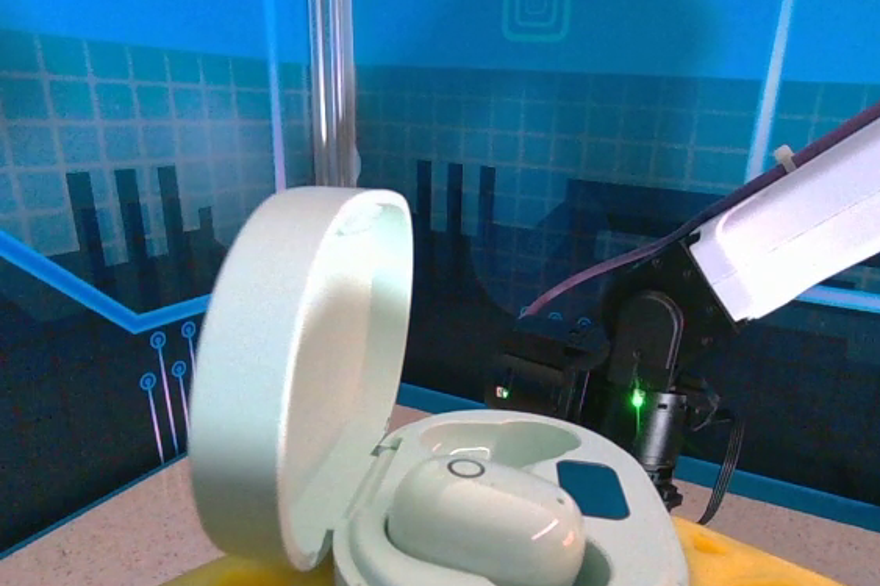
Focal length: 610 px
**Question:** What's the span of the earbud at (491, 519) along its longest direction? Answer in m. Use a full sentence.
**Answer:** The actual length of the earbud at (491, 519) is close to 0.023 metres.

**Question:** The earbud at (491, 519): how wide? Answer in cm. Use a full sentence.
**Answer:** Width-wise, the earbud at (491, 519) comes in at 1.3 centimetres.

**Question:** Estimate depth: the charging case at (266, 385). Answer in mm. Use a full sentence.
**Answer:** In camera coordinates, the charging case at (266, 385) has a depth of 58 millimetres.

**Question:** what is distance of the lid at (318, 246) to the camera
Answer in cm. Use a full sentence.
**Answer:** From the lens, the lid at (318, 246) is about 6.4 centimetres away.

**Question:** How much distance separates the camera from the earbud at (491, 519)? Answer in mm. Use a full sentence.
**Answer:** The camera sees the earbud at (491, 519) at a depth of 66 millimetres.

